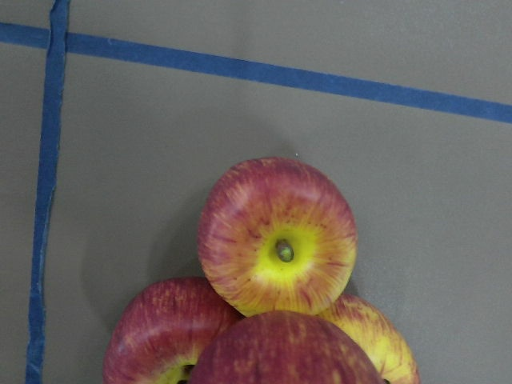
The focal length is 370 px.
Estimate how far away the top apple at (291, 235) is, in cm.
14.7
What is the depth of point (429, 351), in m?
0.218
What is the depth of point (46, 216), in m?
0.192
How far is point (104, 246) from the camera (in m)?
0.197
